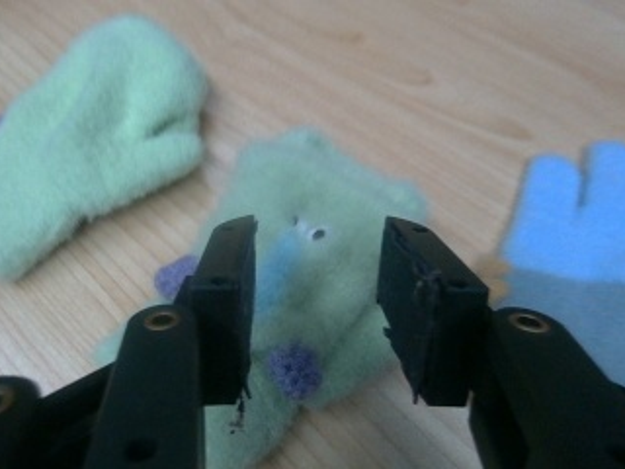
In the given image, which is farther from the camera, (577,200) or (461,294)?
(577,200)

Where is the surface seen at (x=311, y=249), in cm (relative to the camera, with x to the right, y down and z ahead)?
(-0.1, 0.4, 11.2)

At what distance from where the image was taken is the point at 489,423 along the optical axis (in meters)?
0.066

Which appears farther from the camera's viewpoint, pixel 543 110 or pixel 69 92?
pixel 543 110

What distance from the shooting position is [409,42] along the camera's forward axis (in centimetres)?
21.7

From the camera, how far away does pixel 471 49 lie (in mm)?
218

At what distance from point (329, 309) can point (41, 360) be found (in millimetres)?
100

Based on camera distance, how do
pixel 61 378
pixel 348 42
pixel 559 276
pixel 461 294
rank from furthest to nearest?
1. pixel 348 42
2. pixel 559 276
3. pixel 61 378
4. pixel 461 294

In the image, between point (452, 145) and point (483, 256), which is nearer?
point (483, 256)

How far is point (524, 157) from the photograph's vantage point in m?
0.188

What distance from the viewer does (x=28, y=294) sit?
14.3 centimetres

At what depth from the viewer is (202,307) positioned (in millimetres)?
68

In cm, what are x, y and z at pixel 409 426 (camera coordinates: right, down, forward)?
(3.0, 6.0, 13.5)

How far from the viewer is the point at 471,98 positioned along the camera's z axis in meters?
0.202

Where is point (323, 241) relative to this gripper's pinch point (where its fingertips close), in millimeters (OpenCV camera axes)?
(3, -5, 0)

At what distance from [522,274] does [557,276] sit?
0.012 meters

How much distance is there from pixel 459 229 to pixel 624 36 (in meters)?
0.156

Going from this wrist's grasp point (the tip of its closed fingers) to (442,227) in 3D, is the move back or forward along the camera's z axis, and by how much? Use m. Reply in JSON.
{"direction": "forward", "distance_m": 0.056}

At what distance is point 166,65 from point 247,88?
1.70 inches

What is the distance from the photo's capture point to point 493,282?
152mm

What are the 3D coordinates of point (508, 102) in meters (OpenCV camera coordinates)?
(0.090, -0.061, 0.203)

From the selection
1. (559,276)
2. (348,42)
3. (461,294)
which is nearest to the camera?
(461,294)

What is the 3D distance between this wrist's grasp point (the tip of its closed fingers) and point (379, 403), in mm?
58

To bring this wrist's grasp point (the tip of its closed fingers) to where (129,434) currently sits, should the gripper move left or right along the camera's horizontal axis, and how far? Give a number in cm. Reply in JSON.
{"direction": "left", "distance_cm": 1.9}

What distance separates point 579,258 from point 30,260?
191 mm

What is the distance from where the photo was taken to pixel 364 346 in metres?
0.109

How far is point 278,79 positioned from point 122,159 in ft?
0.281
